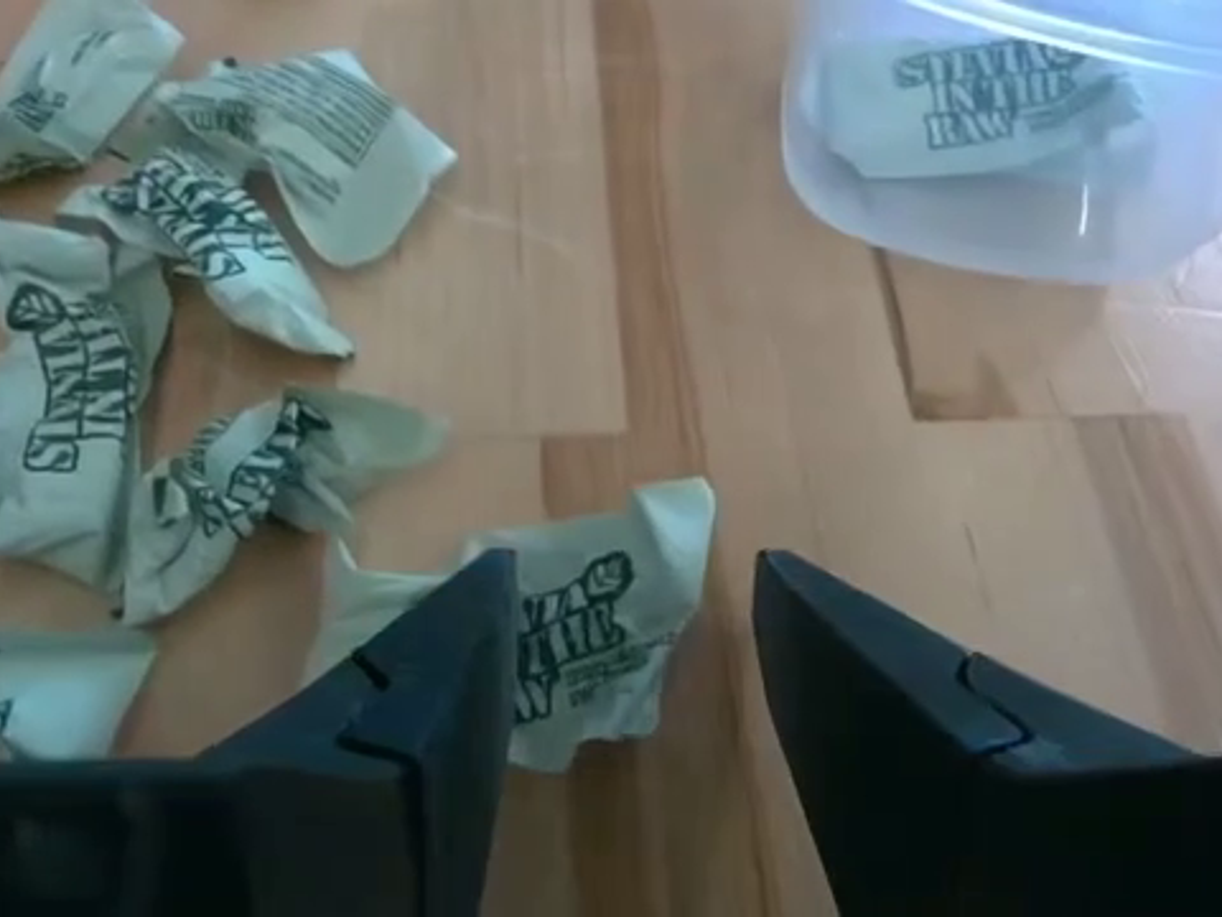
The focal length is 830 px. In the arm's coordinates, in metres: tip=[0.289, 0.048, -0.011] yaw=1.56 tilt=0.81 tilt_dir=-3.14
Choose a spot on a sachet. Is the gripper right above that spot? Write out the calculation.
Sachet: pixel (594, 625)
Going straight down, the gripper lands at: (657, 595)
Error right in the picture ≈ -0.009 m
Error up in the picture ≈ -0.005 m
Picture right, in the arm's axes = (cos(yaw), sin(yaw)) = (cos(1.56), sin(1.56)) = (0.011, 1.000)
Picture up, in the arm's axes = (-sin(yaw), cos(yaw)) = (-1.000, 0.011)
Move = error right × picture right + error up × picture up = -0.009 × (0.011, 1.000) + (-0.005) × (-1.000, 0.011) = (0.005, -0.009) m
New position = tip + move = (0.289, 0.048) + (0.005, -0.009) = (0.294, 0.039) m
Length of the move = √(0.005² + (-0.009)²) = 0.010 m
Lined up (within 0.02 m)? 0.010 < 0.02, so yes
